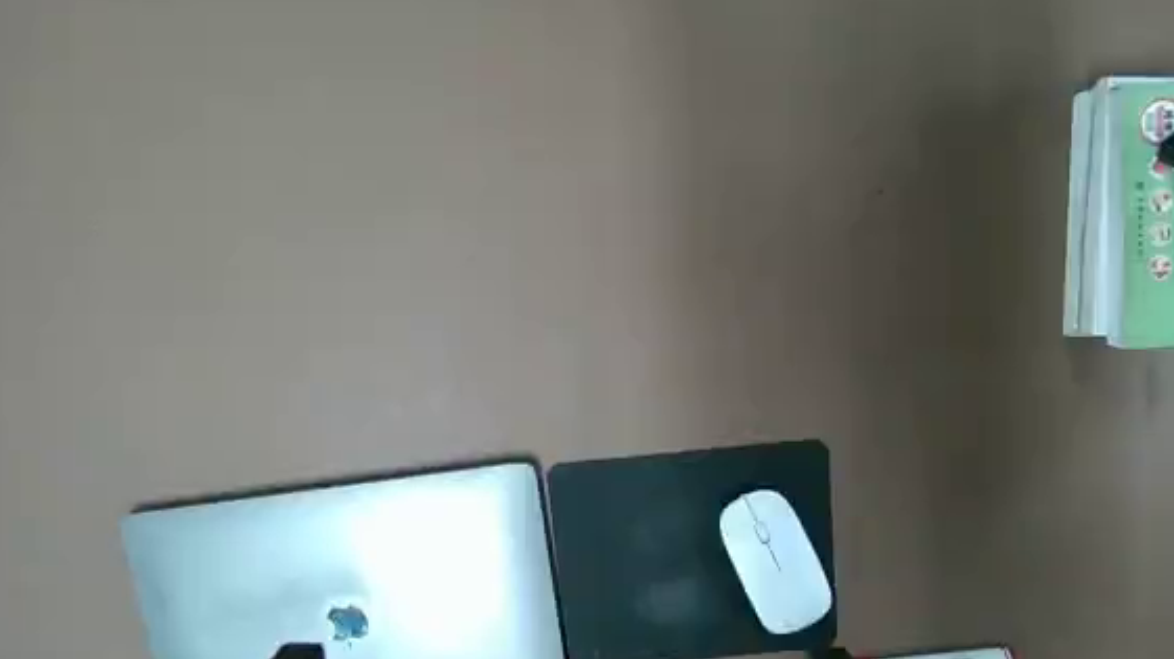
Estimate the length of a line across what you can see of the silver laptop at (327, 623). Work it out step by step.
True size ≈ 30.6 cm
Edges: (150, 647), (555, 594)
Apparent size = √((555 - 150)² + (647 - 594)²) = 408 px
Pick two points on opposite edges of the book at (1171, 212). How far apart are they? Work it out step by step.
True size ≈ 17.7 cm
Edges: (1171, 78), (1171, 346)
Apparent size = 346 - 78 = 268 px
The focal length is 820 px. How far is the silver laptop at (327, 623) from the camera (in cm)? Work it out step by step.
Depth = focal length · true size / apparent size = 820 · 30.6 / 408 = 61.5 cm
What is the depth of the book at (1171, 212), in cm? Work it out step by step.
Depth = focal length · true size / apparent size = 820 · 17.7 / 268 = 54.2 cm
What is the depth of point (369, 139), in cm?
56.1
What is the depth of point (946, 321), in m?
0.591
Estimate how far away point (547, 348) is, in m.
0.585
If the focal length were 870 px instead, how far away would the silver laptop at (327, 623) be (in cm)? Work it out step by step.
Depth = focal length · true size / apparent size = 870 · 30.6 / 408 = 65.2 cm
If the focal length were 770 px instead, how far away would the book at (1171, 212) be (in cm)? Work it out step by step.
Depth = focal length · true size / apparent size = 770 · 17.7 / 268 = 50.9 cm
